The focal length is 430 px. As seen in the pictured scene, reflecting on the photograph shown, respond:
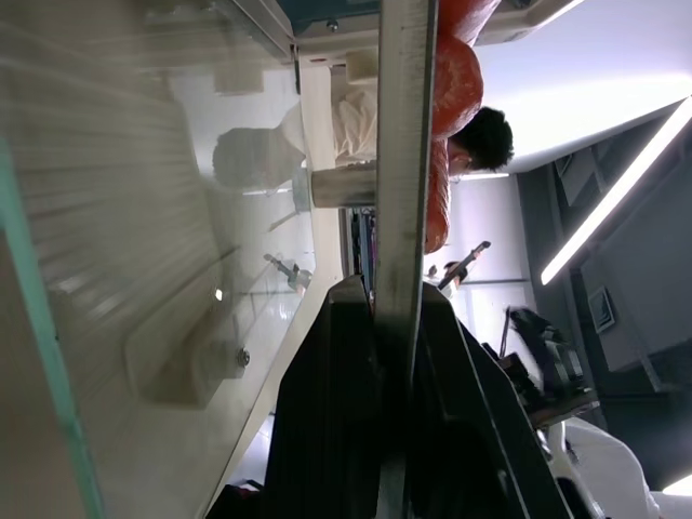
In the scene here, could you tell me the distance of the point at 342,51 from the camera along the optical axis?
29.2 cm

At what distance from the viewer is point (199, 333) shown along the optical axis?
0.129 metres

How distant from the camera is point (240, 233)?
0.157 metres

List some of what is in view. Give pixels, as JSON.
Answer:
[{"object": "door", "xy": [142, 270]}]

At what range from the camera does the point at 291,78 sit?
0.861ft

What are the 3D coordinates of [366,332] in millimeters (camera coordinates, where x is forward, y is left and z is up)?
(67, -3, -11)

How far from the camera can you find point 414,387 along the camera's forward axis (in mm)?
65

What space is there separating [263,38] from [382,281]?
181 millimetres

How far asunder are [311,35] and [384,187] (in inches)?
10.05

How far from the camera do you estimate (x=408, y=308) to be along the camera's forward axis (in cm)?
6.4

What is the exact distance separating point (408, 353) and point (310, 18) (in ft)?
0.850

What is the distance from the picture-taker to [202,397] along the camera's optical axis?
0.128m

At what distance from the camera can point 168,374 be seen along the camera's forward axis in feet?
0.370

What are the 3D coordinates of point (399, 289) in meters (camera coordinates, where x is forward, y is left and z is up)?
(0.063, -0.008, -0.004)

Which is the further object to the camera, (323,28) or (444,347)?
(323,28)

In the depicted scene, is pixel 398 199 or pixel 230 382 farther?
pixel 230 382

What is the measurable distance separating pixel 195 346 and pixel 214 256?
0.029 m
